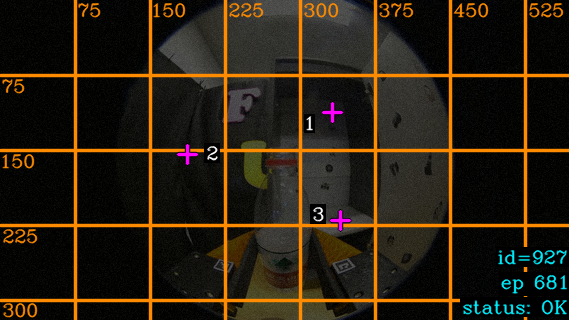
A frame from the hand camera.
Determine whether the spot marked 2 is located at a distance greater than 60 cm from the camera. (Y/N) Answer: Y.
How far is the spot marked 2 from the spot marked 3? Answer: Around 117.9 cm.
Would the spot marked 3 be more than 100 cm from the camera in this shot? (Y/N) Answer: N.
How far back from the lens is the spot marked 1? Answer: Around 67.0 cm.
